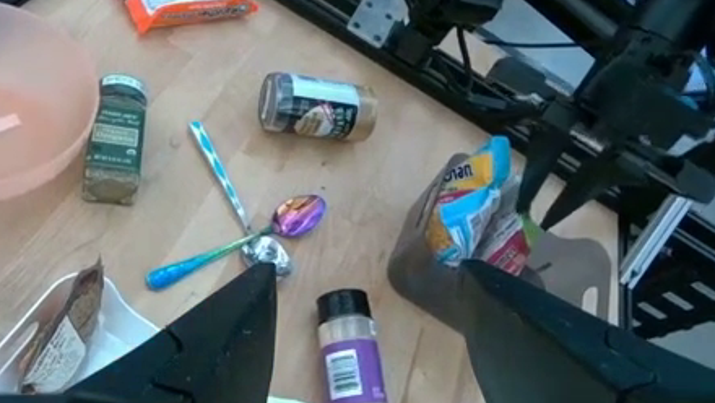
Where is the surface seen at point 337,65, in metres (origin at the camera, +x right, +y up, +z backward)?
(-0.026, 0.165, -0.635)

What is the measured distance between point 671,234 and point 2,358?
767mm

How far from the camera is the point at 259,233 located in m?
0.473

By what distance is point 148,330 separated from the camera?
367 mm

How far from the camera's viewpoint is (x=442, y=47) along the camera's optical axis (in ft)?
2.363

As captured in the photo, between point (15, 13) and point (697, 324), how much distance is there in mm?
941

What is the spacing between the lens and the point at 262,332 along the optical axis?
89 mm

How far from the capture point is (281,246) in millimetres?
475

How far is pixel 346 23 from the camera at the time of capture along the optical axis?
662 millimetres

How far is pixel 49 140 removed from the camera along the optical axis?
41.8cm

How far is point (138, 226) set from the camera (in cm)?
42.7

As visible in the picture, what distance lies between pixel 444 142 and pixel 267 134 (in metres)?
0.230

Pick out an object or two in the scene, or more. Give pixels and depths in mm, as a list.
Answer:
- small brown packet (64,335): 276 mm

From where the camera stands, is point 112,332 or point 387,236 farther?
point 387,236

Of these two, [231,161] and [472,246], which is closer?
[472,246]

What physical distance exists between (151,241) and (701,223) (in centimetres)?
72.9

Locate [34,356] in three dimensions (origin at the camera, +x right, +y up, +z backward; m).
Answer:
(-0.169, -0.082, -0.264)

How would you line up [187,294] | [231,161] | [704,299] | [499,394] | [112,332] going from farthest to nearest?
1. [704,299]
2. [231,161]
3. [187,294]
4. [112,332]
5. [499,394]
